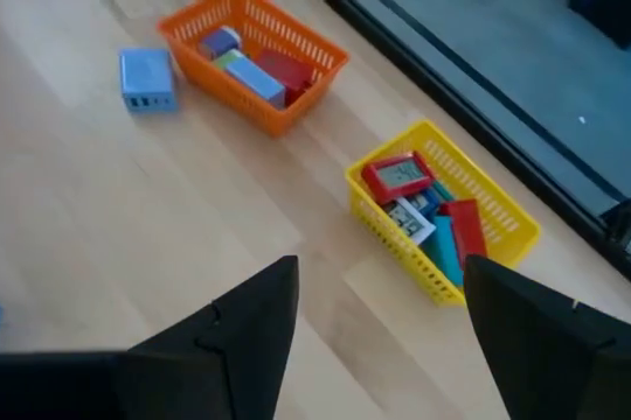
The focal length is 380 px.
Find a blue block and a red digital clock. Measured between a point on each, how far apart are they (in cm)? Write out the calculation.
Blue block: at (147, 81), depth ~ 35.2 cm
Red digital clock: at (396, 176), depth ~ 33.5 cm
Offset in the image plane ~ 24.7 cm
Depth offset = 35.2 - 33.5 = 1.7 cm
Straight-line distance = sqrt(offset in the image plane**2 + depth offset**2) = sqrt(24.7**2 + 1.7**2) = 24.8 cm
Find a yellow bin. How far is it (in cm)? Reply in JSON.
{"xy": [511, 229], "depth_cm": 35.4}
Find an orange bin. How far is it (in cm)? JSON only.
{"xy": [270, 29], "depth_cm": 41.5}
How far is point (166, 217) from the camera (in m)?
0.324
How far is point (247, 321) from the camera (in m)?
0.067
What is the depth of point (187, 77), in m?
0.393
